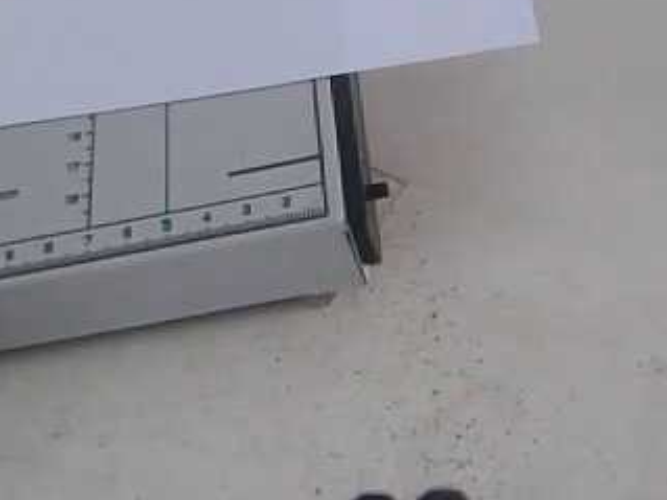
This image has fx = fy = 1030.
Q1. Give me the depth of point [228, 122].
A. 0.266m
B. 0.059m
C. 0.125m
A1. A. 0.266m

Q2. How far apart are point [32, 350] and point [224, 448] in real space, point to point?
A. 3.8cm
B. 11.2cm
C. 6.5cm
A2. C. 6.5cm

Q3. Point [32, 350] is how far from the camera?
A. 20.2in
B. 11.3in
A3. B. 11.3in

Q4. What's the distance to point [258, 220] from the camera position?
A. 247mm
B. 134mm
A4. A. 247mm

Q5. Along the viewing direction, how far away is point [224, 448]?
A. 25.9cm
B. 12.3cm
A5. A. 25.9cm

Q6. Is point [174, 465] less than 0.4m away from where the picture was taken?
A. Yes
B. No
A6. A. Yes

